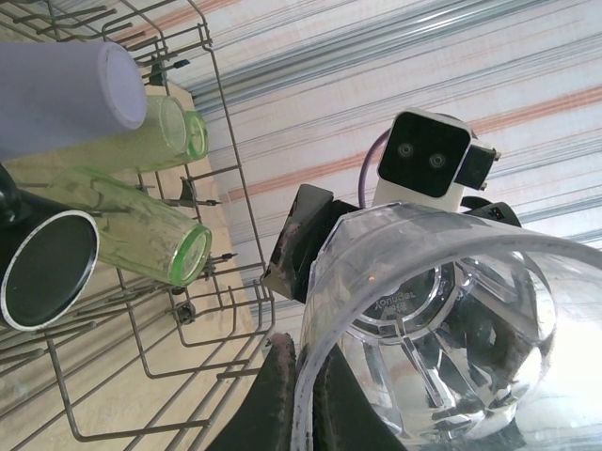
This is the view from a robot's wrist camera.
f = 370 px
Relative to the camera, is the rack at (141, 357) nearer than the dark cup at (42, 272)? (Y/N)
N
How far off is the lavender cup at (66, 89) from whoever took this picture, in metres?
0.236 metres
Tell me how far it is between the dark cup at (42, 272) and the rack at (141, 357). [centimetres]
23.7 centimetres
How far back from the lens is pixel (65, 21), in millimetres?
460 millimetres
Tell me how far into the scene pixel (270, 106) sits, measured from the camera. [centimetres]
88.5 centimetres
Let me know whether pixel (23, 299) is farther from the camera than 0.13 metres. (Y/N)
Y
